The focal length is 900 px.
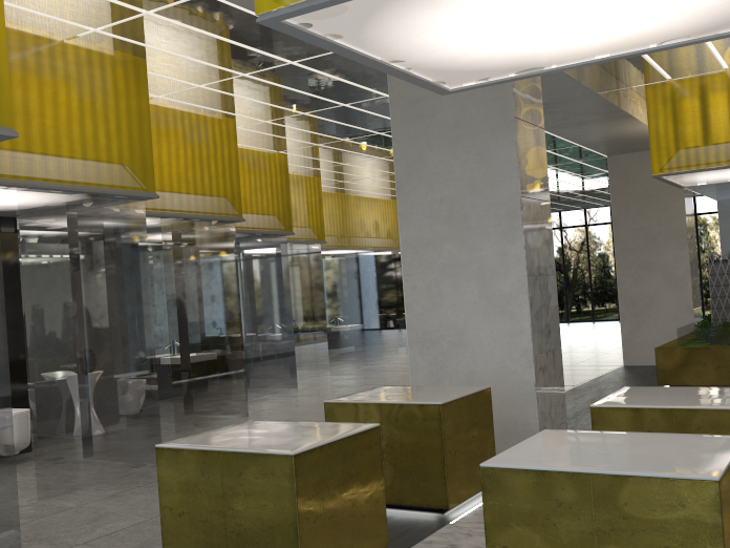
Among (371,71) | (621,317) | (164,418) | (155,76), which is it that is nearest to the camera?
(155,76)

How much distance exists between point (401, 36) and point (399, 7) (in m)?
0.70

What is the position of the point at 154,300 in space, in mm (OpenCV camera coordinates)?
(-4975, 637, 21132)

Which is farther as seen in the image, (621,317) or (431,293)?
(621,317)

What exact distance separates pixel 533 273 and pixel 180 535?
265 inches

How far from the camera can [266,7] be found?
19.6 ft

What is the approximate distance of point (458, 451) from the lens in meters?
9.67

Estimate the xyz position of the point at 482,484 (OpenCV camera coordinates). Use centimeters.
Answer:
(71, 134, 605)

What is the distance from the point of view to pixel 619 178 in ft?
83.0

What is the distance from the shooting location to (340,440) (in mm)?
7316

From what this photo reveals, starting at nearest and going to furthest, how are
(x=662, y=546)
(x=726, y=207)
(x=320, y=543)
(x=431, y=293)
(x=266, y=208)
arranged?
1. (x=662, y=546)
2. (x=320, y=543)
3. (x=431, y=293)
4. (x=266, y=208)
5. (x=726, y=207)

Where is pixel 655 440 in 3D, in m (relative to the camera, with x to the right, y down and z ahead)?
(1.90, 1.14, 6.81)

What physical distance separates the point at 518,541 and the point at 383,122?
14.9 meters

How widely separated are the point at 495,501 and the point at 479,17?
3289 millimetres

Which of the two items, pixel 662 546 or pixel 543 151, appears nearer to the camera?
pixel 662 546

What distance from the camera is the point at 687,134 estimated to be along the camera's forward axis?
19012mm

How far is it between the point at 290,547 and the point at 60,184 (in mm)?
6215

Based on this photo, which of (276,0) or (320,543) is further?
(320,543)

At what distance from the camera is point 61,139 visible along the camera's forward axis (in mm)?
10977

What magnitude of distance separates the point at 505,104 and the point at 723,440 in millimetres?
6393

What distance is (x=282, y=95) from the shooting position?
1620 cm

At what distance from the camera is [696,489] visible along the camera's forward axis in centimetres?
557

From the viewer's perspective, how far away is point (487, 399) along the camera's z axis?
10.6m
